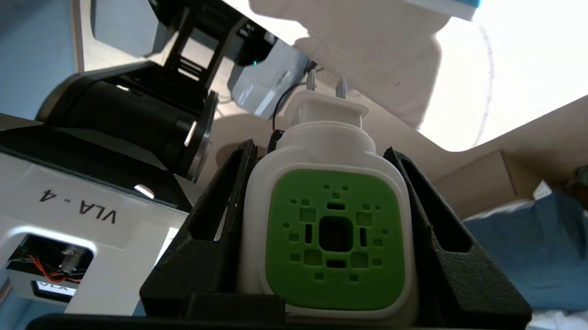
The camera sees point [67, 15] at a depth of 1031 mm.
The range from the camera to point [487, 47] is 200 mm.
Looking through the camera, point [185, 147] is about 380 mm away.
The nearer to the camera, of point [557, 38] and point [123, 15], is point [557, 38].
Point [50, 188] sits 259 mm from the camera.
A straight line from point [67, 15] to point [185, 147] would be 1051 mm long.
